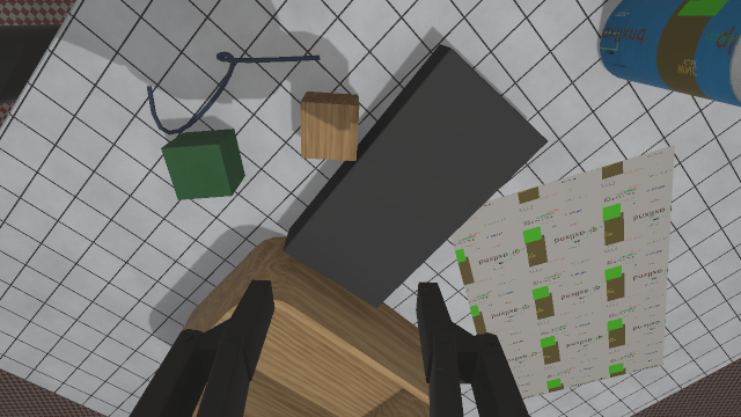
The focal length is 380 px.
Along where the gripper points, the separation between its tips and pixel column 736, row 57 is 3in.
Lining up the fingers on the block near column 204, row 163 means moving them 4in to the left and 0in up.
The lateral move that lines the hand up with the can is 7in to the right.
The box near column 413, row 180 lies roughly 6in from the fingertips.
